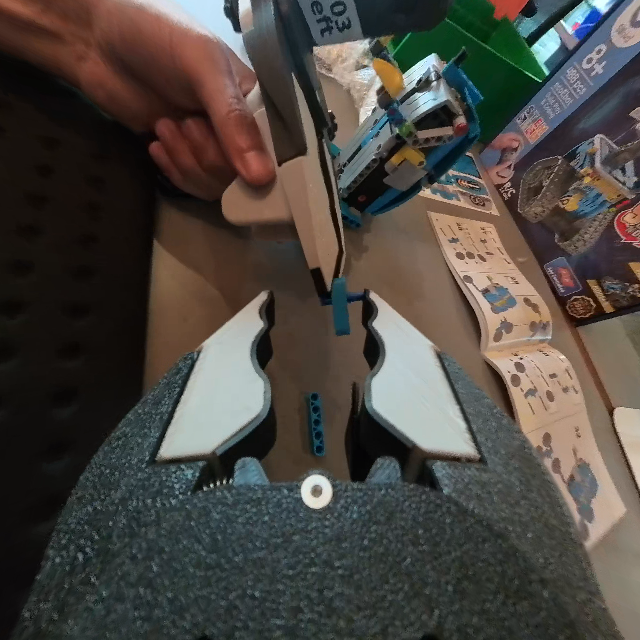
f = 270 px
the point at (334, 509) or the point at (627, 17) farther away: the point at (627, 17)
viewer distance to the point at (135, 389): 14.2 cm
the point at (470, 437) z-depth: 6.5 cm
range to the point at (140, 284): 16.0 cm
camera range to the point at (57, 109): 16.8 cm
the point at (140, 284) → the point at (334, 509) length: 16.6 cm
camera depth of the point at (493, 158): 44.1 cm
